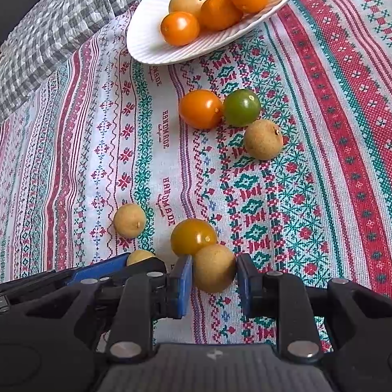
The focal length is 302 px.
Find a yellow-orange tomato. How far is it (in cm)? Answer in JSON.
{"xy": [194, 236], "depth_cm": 18.2}
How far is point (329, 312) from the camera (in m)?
0.086
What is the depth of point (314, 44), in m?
0.201
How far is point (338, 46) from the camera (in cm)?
19.3
